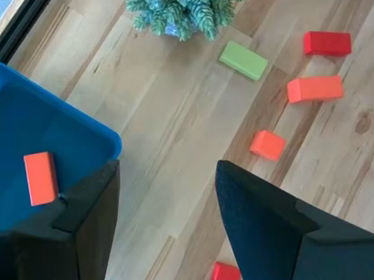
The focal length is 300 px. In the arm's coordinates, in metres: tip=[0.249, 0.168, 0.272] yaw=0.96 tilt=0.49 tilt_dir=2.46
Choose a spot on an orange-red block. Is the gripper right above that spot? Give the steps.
Orange-red block: pixel (40, 177)
Going straight down, the gripper lands at: (147, 169)
Error right in the image ≈ -0.130 m
Error up in the image ≈ -0.009 m
Image right, in the arm's axes = (cos(yaw), sin(yaw)) = (cos(0.96), sin(0.96)) = (0.574, 0.819)
Image up, in the arm's axes = (-sin(yaw), cos(yaw)) = (-0.819, 0.574)
Move = error right · image right + error up · image up = -0.130 · (0.574, 0.819) + (-0.009) · (-0.819, 0.574) = (-0.067, -0.112) m
Goal = tip + move = (0.249, 0.168) + (-0.067, -0.112) = (0.182, 0.056) m
Length of the move = √((-0.067)² + (-0.112)²) = 0.131 m
Lined up (within 0.02 m)? 0.131 ≥ 0.02, so no
